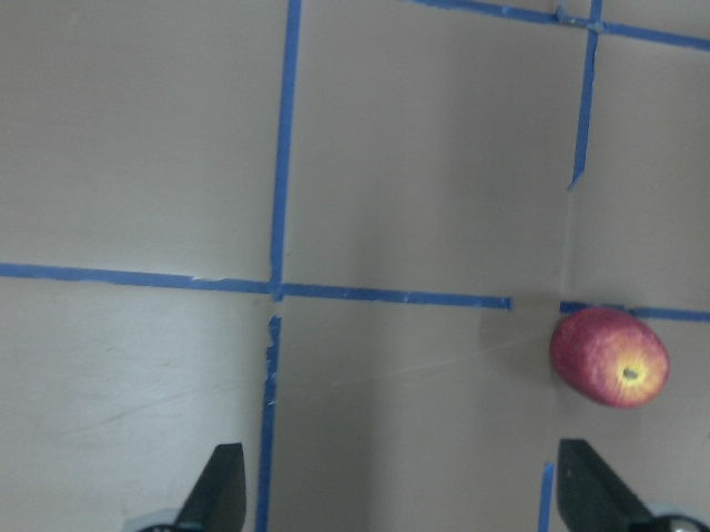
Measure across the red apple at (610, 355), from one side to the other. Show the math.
Actual span ≈ 6.9 cm
Opposite edges: (584, 395), (635, 318)
Span in the image = √((635 - 584)² + (395 - 318)²) = 92 px
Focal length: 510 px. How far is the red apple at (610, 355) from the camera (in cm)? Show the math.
Depth = focal length × actual span / span in the image = 510 × 6.9 / 92 = 38.2 cm
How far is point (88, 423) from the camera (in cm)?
38.9
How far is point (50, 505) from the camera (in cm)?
38.9
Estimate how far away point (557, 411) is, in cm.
44.0
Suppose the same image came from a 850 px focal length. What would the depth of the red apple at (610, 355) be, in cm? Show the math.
Depth = focal length × actual span / span in the image = 850 × 6.9 / 92 = 63.8 cm
